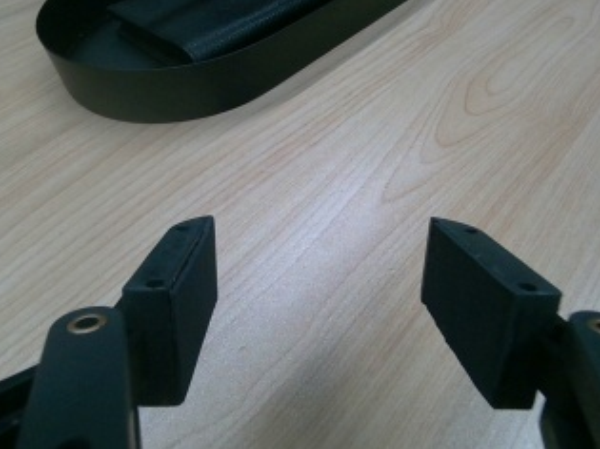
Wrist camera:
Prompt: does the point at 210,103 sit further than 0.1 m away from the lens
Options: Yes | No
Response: Yes

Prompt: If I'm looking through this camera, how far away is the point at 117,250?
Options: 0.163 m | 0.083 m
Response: 0.163 m

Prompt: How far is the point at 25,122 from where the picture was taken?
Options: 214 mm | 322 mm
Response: 214 mm

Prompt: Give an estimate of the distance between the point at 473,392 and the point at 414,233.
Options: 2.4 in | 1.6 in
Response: 2.4 in

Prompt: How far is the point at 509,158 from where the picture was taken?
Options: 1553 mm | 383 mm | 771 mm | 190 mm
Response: 190 mm

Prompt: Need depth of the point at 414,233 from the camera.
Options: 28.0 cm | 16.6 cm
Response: 16.6 cm

